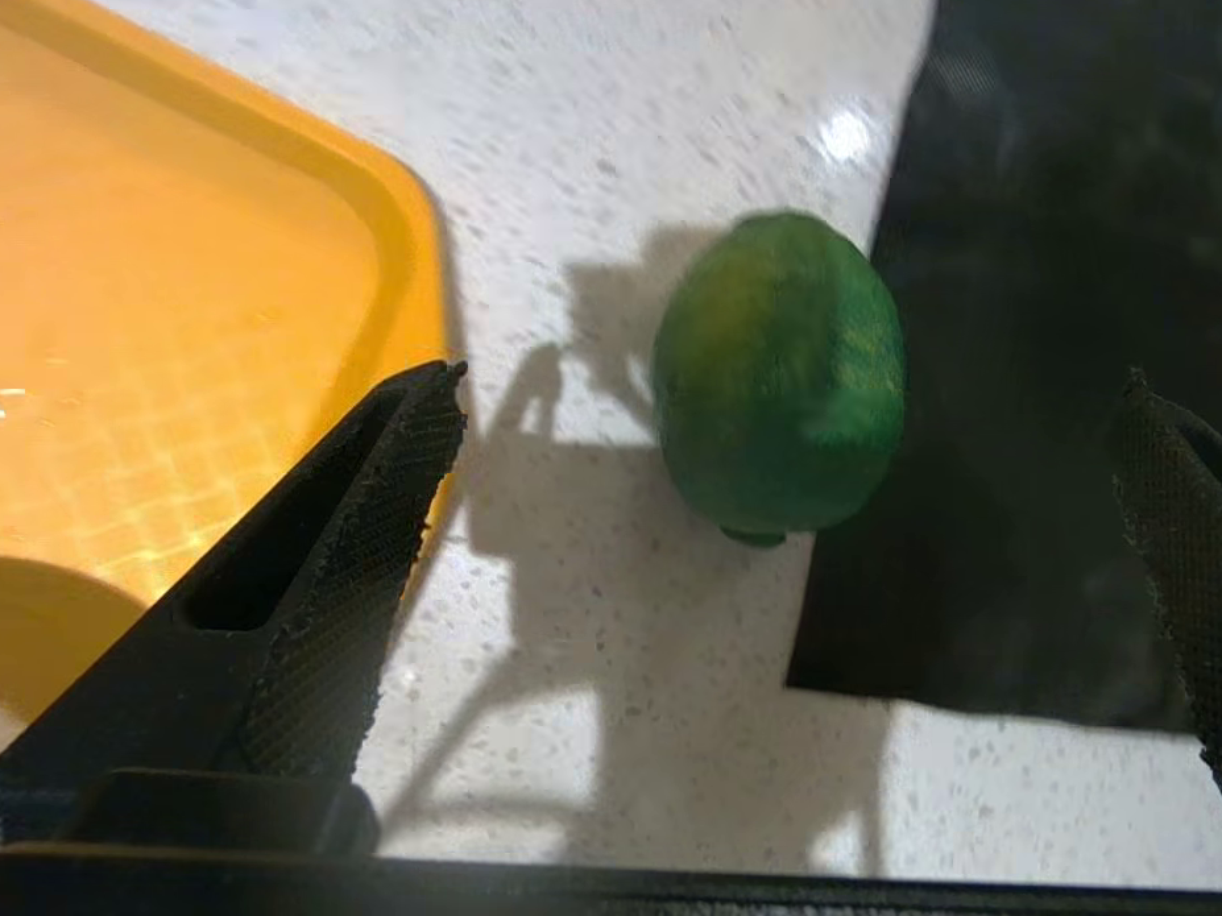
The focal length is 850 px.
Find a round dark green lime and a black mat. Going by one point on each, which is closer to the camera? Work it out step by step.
Round dark green lime: at (778, 372), depth ≈ 19.4 cm
Black mat: at (1122, 297), depth ≈ 29.2 cm
Depths: 19.4 < 29.2
Closer: round dark green lime
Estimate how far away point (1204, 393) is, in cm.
30.2
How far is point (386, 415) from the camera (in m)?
0.11
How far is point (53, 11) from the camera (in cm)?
19.4
